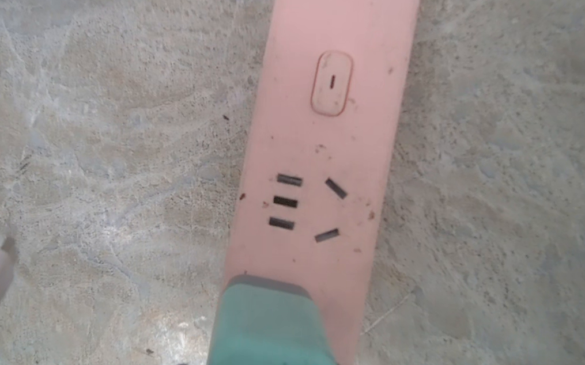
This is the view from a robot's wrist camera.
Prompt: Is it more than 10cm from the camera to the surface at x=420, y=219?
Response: yep

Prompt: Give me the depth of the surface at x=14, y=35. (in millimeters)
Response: It's 158mm away.

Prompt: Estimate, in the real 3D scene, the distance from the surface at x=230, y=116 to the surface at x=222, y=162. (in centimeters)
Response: They're about 1.8cm apart.

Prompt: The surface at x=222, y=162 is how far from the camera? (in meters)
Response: It's 0.153m away.

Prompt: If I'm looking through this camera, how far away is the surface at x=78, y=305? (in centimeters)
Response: The depth is 15.7cm.

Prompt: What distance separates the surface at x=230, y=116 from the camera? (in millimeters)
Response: 153mm from the camera.

